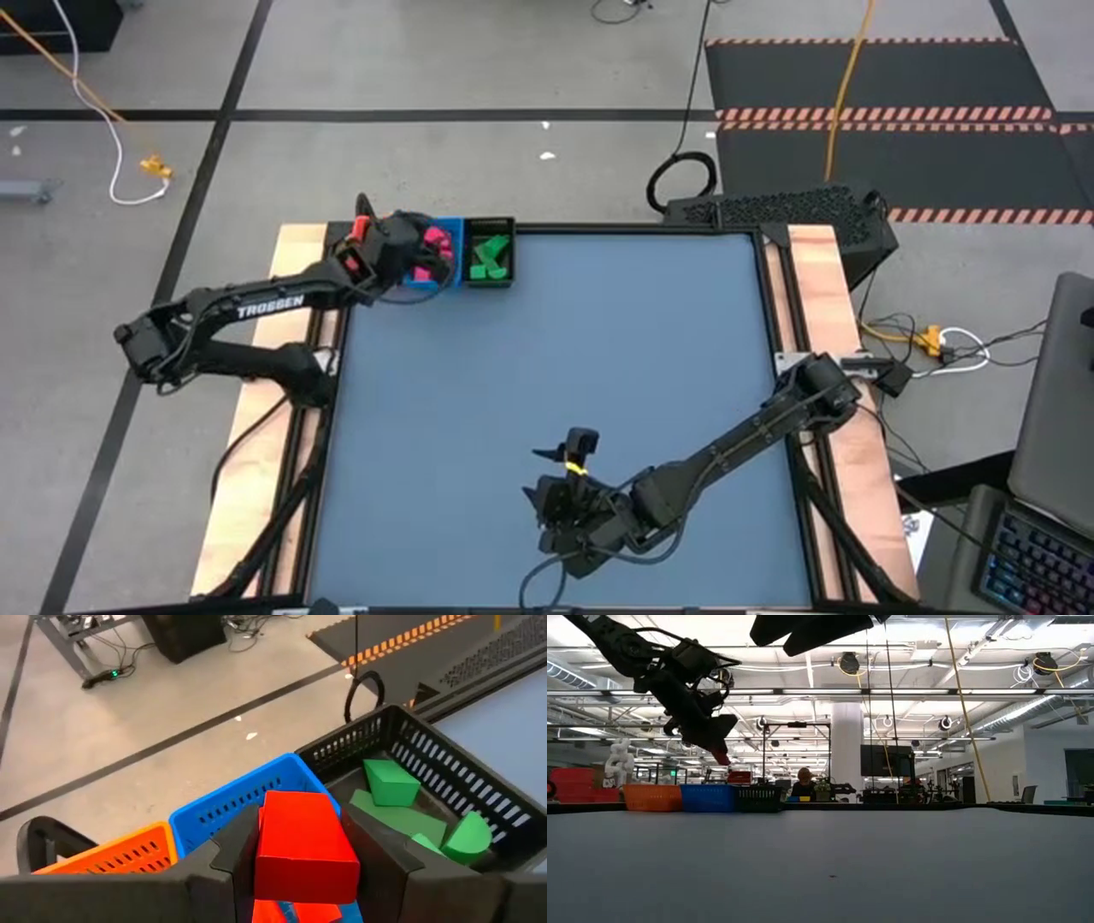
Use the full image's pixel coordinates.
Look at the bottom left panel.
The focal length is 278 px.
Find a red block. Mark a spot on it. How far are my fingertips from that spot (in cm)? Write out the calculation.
Where the fingertips would meet: at (301, 820), depth ≈ 11.0 cm
Red block: at (304, 839), depth ≈ 9.0 cm
Ahead = object depth − fingertip depth = 9.0 − 11.0 = -2.0 cm
Right of the fingertips ≈ -0.1 cm
Down from the fingertips ≈ 0.3 cm
Straight-line distance = √(ahead² + right² + down²) = √((-2.0)² + (-0.1)² + 0.3²) = 2.0 cm
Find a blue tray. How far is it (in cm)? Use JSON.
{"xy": [243, 796], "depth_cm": 22.6}
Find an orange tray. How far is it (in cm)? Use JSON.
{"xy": [128, 856], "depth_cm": 20.9}
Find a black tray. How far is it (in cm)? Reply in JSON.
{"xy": [428, 755], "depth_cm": 24.0}
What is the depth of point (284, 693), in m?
1.642
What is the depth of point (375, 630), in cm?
182.2
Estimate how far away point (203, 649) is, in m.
2.110
